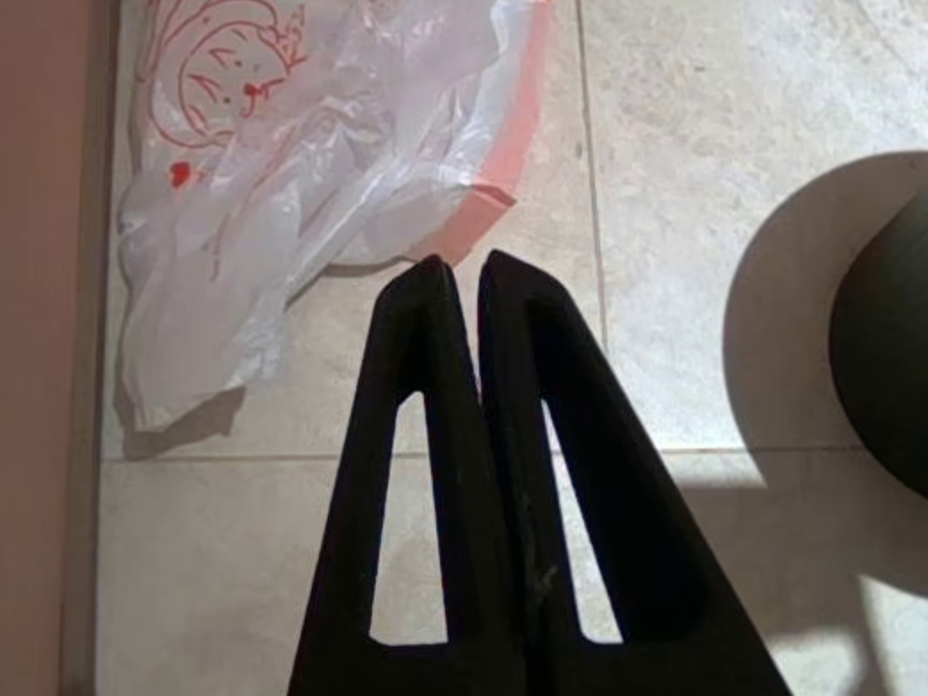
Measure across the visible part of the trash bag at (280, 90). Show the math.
Actual size: about 23.9 cm
Edges: (135, 78), (536, 112)
Size in the image = sqrt((536 - 135)^2 + (112 - 78)^2) = 402 px
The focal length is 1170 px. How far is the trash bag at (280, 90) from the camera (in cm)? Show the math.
Distance from the camera = focal length * actual size / size in the image = 1170 * 23.9 / 402 = 69.6 cm
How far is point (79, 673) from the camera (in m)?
0.612
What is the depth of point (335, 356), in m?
0.685
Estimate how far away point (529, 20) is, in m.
0.736
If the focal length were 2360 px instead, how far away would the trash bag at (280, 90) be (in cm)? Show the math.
Distance from the camera = focal length * actual size / size in the image = 2360 * 23.9 / 402 = 140.3 cm
